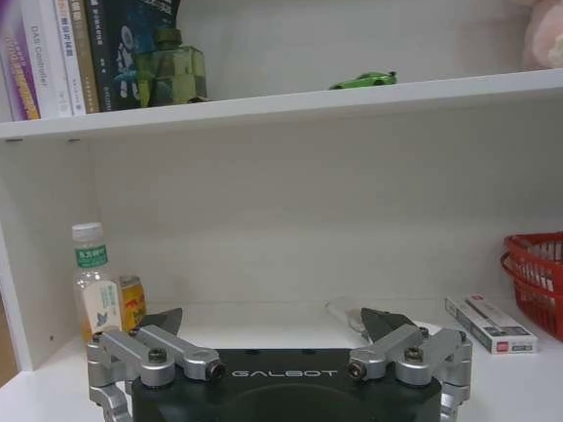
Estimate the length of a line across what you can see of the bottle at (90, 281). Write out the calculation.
Actual span ≈ 5.1 cm
Opposite edges: (74, 284), (112, 278)
Span in pixels = √((112 − 74)² + (284 − 278)²) = 38 px
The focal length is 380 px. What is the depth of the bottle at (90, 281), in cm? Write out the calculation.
Distance from the camera = focal length × actual span / span in pixels = 380 × 5.1 / 38 = 51.0 cm
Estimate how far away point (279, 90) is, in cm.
64.2
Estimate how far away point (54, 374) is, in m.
0.54
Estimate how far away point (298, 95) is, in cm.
41.2
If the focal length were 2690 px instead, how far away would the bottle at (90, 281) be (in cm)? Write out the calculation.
Distance from the camera = focal length × actual span / span in pixels = 2690 × 5.1 / 38 = 361.0 cm
